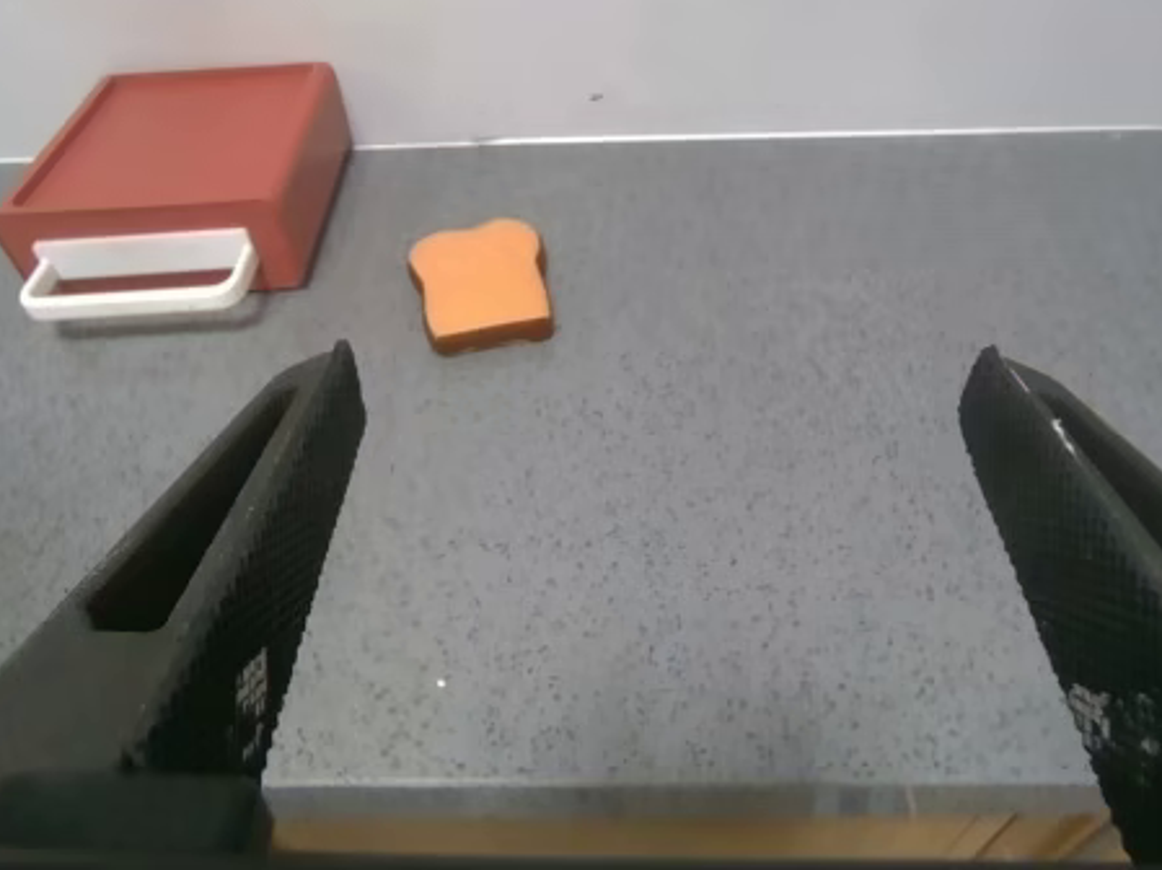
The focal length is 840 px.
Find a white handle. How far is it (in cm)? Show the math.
Pixel: (156, 252)
Edges: (28, 281), (255, 267)
Span in the image = √((255 − 28)² + (281 − 267)²) = 227 px
Real span ≈ 15.6 cm
Depth = focal length × real span / span in the image = 840 × 15.6 / 227 = 57.7 cm
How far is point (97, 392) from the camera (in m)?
0.551
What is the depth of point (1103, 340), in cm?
54.9
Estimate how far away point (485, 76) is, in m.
0.712
